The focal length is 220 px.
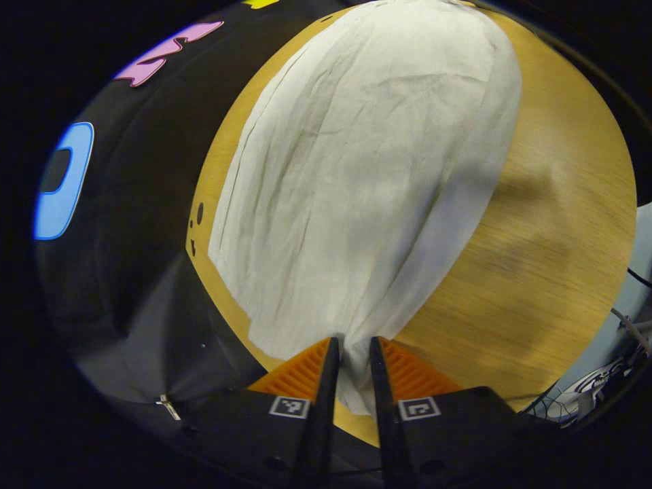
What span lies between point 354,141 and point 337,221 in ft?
0.247

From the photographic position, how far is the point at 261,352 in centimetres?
23.5

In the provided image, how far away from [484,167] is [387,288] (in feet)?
0.335

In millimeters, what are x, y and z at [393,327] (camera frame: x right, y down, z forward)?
(42, 62, 127)

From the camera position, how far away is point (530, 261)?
0.246ft

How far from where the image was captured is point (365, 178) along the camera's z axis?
146mm

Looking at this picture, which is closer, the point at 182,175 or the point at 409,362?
the point at 409,362

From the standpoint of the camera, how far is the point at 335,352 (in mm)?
118

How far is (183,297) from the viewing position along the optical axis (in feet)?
1.852

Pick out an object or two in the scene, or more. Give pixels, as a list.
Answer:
- round wooden table (549, 225)

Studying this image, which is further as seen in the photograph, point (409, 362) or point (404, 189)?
point (404, 189)

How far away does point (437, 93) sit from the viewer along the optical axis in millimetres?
103

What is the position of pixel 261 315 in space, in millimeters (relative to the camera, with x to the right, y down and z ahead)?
(-77, 92, 233)

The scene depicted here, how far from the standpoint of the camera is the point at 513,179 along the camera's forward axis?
80 millimetres

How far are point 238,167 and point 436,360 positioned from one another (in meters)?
0.370

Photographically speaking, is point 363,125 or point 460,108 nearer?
point 460,108

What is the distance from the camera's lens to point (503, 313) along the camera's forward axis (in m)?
0.084

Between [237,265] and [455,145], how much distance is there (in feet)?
0.924
